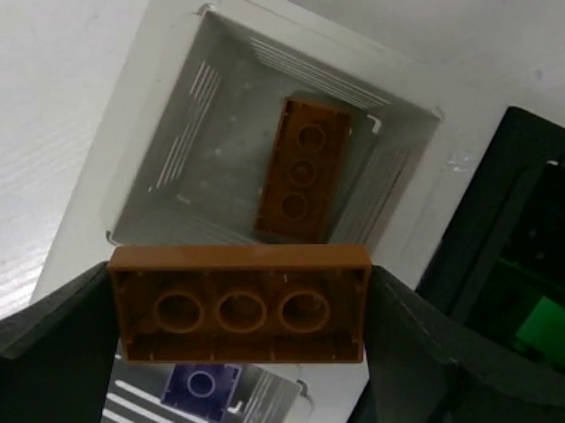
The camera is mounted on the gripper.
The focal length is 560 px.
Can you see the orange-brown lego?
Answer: yes
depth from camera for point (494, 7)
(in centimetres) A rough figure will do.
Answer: about 28 cm
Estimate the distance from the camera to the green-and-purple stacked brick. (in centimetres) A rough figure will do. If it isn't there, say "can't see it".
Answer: can't see it
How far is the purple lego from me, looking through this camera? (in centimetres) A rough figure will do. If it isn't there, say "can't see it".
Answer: about 26 cm
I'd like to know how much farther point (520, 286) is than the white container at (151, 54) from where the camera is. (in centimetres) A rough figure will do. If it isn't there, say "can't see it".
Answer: about 8 cm
